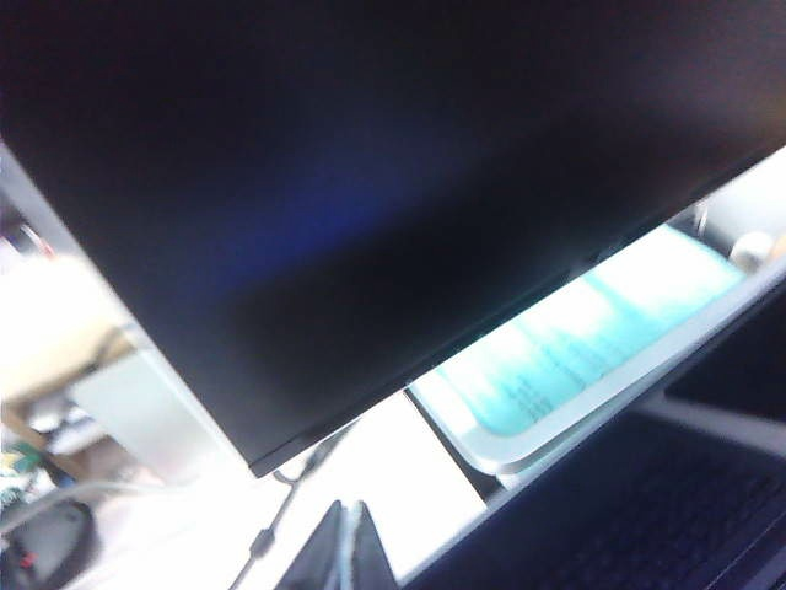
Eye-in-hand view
Is the laptop located at [665, 515] further left than the gripper is? Answer: No.
how far forward must the claw go to be level with the laptop located at [665, 515]
Tell me briefly. Answer: 21.4 cm along the approach axis.
